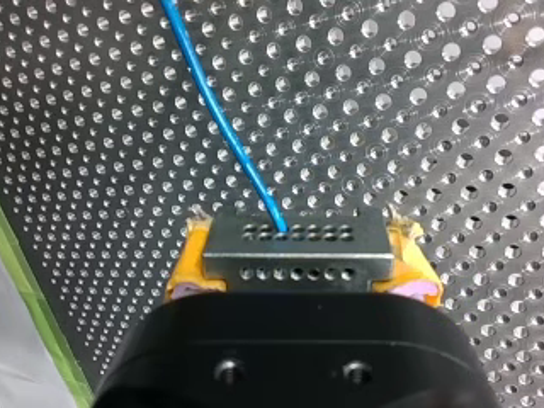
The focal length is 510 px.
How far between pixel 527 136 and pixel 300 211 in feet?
0.494

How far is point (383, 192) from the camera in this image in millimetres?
316

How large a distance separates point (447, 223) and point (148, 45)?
0.223 m

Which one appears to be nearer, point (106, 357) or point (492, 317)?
point (492, 317)

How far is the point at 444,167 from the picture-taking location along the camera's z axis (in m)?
0.291

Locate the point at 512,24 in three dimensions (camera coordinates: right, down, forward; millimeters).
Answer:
(116, -87, 245)

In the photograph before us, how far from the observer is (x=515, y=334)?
31.9cm

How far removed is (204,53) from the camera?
33.0cm

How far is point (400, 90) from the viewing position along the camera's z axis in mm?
284

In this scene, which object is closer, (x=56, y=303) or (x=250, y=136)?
(x=250, y=136)

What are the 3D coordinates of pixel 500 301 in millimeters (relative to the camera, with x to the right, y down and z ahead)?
(144, 61, 314)

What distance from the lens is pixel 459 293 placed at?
1.063ft

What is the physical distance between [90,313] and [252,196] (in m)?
0.259

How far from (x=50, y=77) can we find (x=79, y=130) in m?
0.043

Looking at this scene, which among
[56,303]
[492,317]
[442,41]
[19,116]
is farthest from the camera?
[56,303]

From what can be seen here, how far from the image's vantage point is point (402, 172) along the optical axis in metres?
0.305

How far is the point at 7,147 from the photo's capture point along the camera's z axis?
0.461 meters
